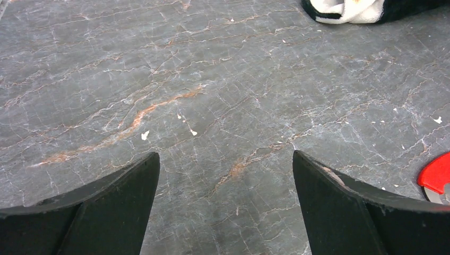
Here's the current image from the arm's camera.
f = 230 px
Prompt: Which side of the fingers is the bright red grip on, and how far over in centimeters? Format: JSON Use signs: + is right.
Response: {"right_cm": 19.1}

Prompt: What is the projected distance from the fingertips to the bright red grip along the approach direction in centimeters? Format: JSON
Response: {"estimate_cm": 1.5}

